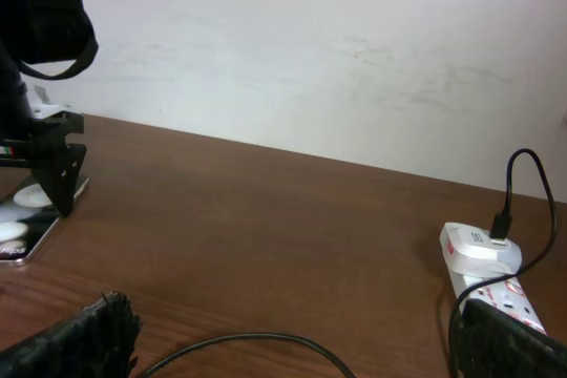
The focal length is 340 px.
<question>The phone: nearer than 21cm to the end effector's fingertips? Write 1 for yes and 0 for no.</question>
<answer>0</answer>
